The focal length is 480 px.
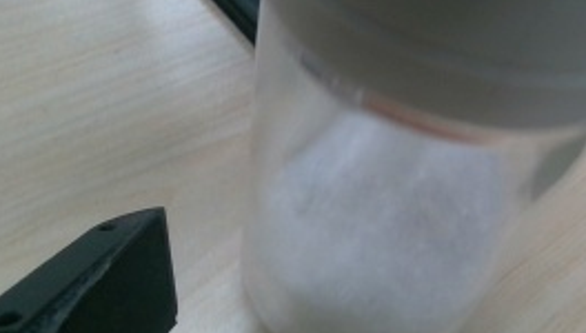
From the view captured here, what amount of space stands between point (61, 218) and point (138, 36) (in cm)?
9.2

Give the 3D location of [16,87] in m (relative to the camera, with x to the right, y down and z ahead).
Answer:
(-0.107, -0.030, 0.204)

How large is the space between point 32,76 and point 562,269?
0.728ft

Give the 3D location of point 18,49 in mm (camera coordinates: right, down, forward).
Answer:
(-111, -47, 215)

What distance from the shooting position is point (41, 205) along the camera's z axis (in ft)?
0.584

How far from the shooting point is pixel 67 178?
0.604 feet

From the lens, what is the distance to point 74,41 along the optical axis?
221mm

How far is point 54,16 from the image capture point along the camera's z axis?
227 millimetres

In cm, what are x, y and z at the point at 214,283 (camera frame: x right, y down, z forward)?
(-2.6, 3.9, 16.4)

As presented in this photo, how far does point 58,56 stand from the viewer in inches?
8.42

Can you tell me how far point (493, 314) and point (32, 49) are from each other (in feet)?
0.693

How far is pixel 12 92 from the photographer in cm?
20.2

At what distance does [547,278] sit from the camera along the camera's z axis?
169 mm

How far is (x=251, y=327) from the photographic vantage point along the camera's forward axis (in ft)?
0.519

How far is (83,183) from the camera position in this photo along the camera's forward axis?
18.4 centimetres
